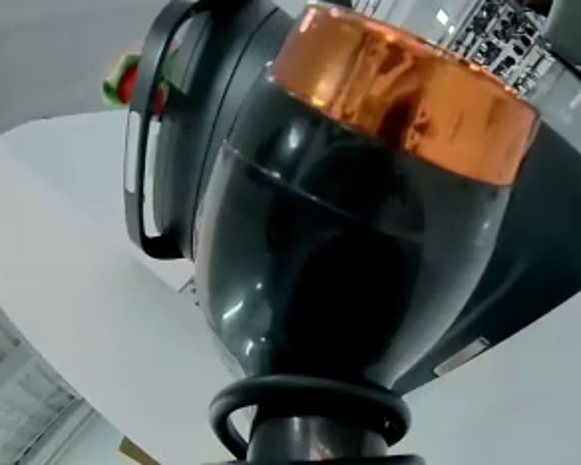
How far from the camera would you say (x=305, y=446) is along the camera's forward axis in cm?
7.6

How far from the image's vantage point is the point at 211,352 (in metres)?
0.489

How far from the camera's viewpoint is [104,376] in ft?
1.575

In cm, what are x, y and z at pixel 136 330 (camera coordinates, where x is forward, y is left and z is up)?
(50.4, 28.5, -16.5)

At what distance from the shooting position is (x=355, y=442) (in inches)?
3.02

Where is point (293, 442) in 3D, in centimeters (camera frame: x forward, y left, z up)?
(7.7, 0.0, -6.3)

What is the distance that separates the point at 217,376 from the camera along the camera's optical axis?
0.463 metres

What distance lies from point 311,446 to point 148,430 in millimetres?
529

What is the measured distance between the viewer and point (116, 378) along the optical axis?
0.474 m

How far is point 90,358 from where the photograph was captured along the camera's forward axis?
0.495 meters

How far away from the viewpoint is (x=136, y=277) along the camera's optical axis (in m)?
0.572

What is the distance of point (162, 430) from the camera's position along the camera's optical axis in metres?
0.432

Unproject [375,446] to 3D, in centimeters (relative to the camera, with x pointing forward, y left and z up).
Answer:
(7.7, -2.6, -6.7)
